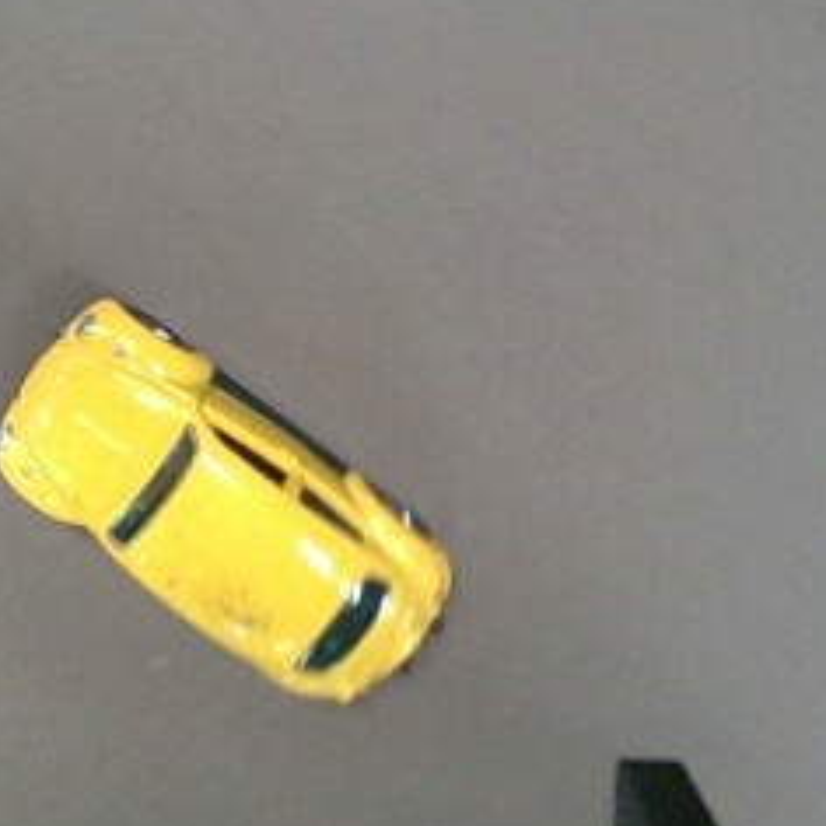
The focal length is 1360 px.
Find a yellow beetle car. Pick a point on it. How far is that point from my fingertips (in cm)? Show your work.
Where the fingertips would meet: at (227, 785), depth ~ 16.4 cm
Yellow beetle car: at (134, 442), depth ~ 28.3 cm
Ahead = object depth - fingertip depth = 28.3 - 16.4 = 11.9 cm
Right of the fingertips ~ -2.7 cm
Down from the fingertips ~ -2.8 cm
Total distance = sqrt(ahead**2 + right**2 + down**2) = sqrt(11.9**2 + (-2.7)**2 + (-2.8)**2) = 12.5 cm
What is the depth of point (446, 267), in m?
0.310
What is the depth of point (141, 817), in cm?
32.4
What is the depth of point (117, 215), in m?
0.312
